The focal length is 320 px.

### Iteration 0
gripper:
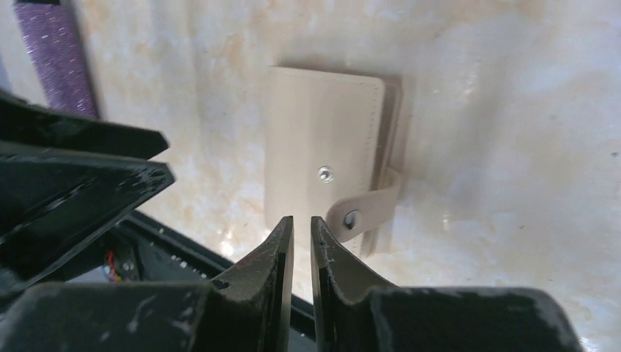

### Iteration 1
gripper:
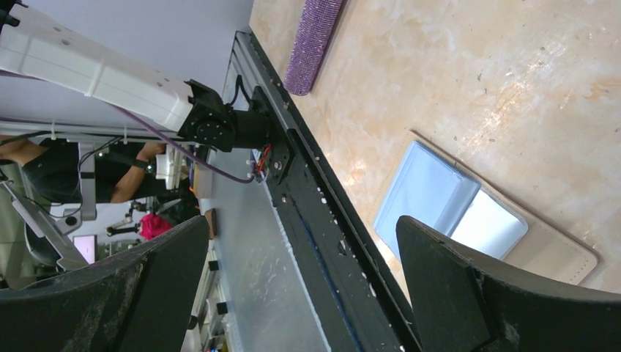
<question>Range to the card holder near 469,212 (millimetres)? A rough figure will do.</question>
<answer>223</answer>
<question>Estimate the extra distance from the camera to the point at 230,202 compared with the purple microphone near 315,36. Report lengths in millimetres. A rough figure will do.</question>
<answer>370</answer>
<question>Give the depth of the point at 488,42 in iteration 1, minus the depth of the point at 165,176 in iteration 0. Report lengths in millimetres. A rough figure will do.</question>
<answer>50</answer>
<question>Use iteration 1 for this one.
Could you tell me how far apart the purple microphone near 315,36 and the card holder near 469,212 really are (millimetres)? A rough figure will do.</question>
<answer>263</answer>
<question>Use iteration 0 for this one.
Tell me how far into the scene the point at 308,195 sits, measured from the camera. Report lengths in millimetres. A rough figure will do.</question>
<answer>182</answer>
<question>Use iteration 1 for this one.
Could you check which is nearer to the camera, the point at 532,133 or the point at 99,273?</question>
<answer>point at 99,273</answer>
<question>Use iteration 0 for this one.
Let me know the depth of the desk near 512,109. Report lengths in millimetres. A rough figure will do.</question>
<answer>128</answer>
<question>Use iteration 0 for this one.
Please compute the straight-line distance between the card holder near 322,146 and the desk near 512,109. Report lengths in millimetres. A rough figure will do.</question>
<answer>86</answer>
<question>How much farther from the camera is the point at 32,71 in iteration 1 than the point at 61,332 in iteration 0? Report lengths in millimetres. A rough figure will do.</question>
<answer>305</answer>
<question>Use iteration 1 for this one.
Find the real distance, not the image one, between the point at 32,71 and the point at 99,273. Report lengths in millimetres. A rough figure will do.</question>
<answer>378</answer>
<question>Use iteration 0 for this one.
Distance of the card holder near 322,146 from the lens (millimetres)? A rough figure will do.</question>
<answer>167</answer>
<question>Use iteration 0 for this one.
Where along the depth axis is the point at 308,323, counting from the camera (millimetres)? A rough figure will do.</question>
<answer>255</answer>
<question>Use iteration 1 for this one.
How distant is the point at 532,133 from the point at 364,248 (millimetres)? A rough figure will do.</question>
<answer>201</answer>
